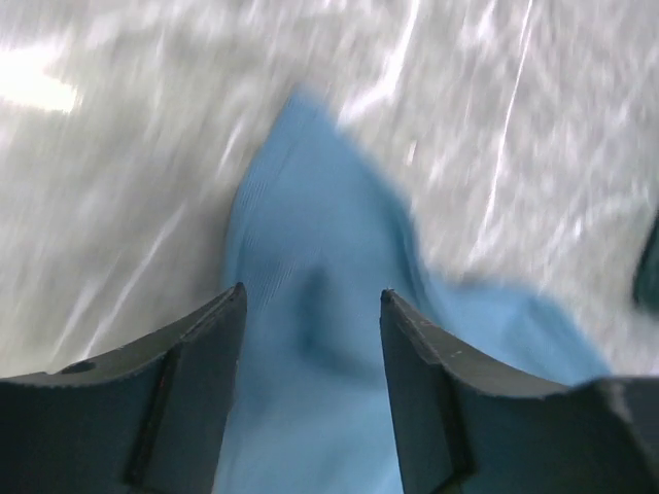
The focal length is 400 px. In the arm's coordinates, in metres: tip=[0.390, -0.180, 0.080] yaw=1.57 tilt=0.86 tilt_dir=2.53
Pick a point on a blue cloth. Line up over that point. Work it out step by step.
Blue cloth: pixel (321, 239)
Going straight down, the gripper lands at: (246, 262)
Offset right in the picture ≈ 0.042 m
Offset up in the picture ≈ 0.009 m
Picture right, in the arm's axes = (cos(yaw), sin(yaw)) = (cos(1.57), sin(1.57)) = (0.001, 1.000)
Picture up, in the arm's axes = (-sin(yaw), cos(yaw)) = (-1.000, 0.001)
Move = offset right × picture right + offset up × picture up = 0.042 × (0.001, 1.000) + 0.009 × (-1.000, 0.001) = (-0.009, 0.042) m
Goal = tip + move = (0.390, -0.180) + (-0.009, 0.042) = (0.381, -0.138) m
Distance to move = √((-0.009)² + 0.042²) = 0.043 m
Lined up to begin with (within 0.02 m)? 0.043 ≥ 0.02, so no
